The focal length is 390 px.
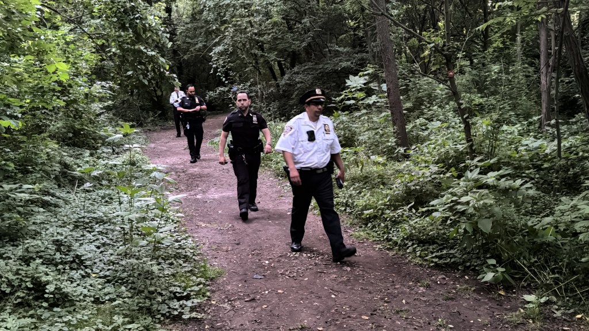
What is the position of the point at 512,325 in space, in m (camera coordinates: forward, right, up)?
(3.32, 1.87, -1.37)

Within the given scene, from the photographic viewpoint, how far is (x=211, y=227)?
20.3ft

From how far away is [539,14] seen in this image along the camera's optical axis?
5156 mm

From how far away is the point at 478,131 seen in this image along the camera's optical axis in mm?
6977

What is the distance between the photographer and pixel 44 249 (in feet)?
13.2

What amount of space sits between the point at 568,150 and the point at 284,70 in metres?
18.4

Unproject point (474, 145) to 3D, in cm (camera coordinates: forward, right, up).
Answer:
(622, 289, 33)

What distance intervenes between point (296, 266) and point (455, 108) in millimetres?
9208

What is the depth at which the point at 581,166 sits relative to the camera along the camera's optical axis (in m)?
5.57

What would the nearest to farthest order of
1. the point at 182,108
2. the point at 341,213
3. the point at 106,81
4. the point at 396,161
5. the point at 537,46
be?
the point at 341,213 → the point at 396,161 → the point at 182,108 → the point at 106,81 → the point at 537,46

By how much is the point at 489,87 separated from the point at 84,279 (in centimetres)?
1378

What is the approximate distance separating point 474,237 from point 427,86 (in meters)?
10.4

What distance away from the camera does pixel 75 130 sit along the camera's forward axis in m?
9.54

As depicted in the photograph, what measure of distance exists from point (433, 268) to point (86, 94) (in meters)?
9.14

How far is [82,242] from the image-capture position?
14.7ft

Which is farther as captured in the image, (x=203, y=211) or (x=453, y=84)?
(x=203, y=211)

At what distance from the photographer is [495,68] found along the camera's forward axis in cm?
1223

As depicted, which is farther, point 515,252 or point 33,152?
point 33,152

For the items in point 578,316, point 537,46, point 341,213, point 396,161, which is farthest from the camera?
point 537,46

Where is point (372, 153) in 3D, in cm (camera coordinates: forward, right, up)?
(926, 186, 30)

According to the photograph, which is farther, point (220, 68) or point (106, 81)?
point (220, 68)

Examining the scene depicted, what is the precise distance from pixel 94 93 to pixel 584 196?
32.9 feet

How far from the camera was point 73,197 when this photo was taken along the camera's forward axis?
5.88 meters
